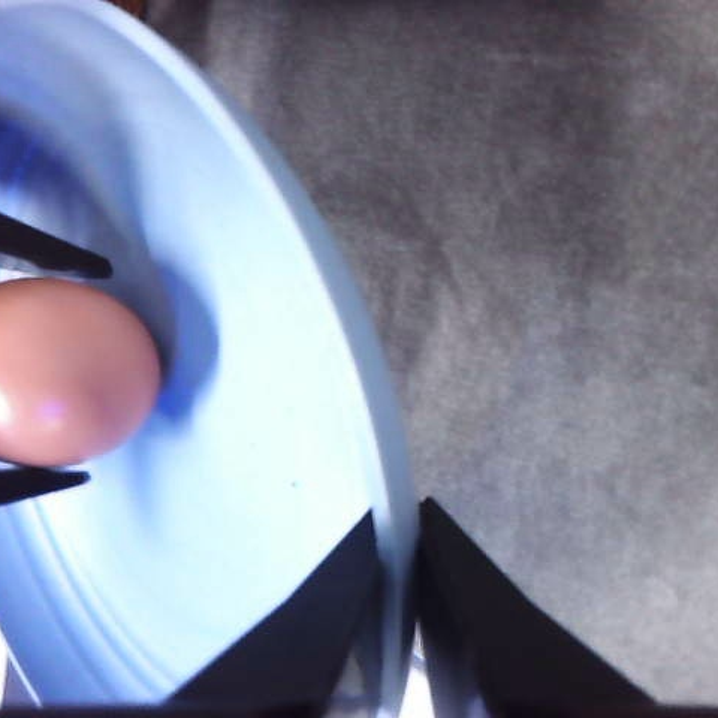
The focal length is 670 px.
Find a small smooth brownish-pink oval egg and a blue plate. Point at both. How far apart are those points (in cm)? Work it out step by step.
Small smooth brownish-pink oval egg: pixel (42, 370), depth: about 14.5 cm
Blue plate: pixel (66, 118), depth: about 15.7 cm
Offset in the image plane: about 5.8 cm
Depth offset = 15.7 - 14.5 = 1.2 cm
Distance = sqrt(offset in the image plane^2 + depth offset^2) = sqrt(5.8^2 + 1.2^2) = 5.9 cm
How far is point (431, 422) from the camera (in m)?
0.219
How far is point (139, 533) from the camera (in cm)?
19.2
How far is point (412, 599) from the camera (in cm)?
10.1
